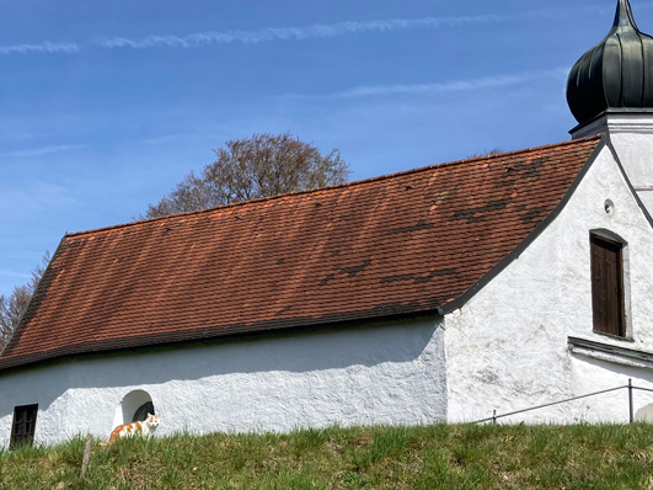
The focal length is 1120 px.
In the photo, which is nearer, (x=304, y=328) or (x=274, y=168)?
(x=304, y=328)

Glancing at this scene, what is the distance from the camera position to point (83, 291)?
2331 cm

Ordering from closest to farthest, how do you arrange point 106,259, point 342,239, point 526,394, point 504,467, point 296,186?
1. point 504,467
2. point 526,394
3. point 342,239
4. point 106,259
5. point 296,186

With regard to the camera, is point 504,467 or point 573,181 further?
point 573,181

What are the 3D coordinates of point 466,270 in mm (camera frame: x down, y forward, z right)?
(390, 17265, 2169)

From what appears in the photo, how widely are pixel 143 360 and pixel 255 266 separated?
264 centimetres

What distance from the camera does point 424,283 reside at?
17.4 metres

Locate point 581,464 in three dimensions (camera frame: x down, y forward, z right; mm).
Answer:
(2391, 12219, 2775)

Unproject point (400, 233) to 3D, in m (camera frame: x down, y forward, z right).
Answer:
(-0.20, 19.34, 1.28)

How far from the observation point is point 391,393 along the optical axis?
1670 centimetres

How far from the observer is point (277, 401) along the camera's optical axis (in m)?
17.9

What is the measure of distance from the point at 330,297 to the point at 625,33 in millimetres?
14246

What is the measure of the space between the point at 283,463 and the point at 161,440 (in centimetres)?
154

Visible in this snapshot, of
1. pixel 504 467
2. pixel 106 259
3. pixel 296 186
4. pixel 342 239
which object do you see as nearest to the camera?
pixel 504 467

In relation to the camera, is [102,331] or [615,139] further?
[615,139]

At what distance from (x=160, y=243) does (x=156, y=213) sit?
16.1 m

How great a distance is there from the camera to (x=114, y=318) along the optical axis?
2116cm

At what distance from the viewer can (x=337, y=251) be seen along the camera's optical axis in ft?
64.7

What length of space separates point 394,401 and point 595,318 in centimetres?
440

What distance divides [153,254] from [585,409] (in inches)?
384

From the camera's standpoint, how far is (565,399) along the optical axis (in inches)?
681

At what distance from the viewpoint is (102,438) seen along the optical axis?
19.4 m

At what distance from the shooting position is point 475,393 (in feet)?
54.0
